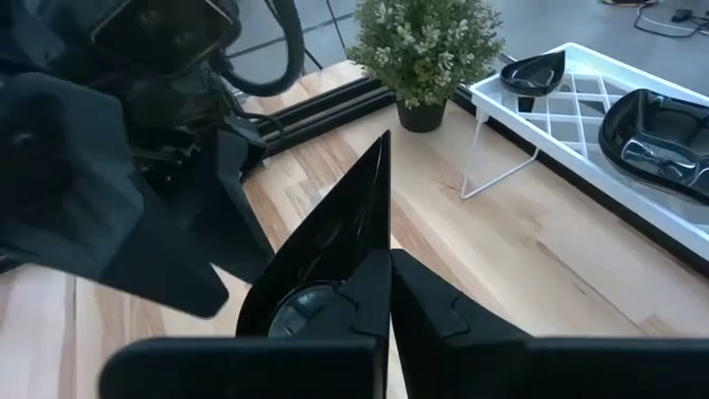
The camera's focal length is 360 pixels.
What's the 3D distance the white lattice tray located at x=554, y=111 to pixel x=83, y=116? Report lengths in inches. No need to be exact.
13 in.
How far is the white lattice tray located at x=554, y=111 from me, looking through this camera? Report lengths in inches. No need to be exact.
12 in.
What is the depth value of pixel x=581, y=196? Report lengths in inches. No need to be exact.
17 in.
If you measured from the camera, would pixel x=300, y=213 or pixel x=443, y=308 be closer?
Pixel x=443, y=308.
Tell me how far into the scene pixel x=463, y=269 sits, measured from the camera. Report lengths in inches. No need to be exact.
15 in.
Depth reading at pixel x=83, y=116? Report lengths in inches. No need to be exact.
4 in.
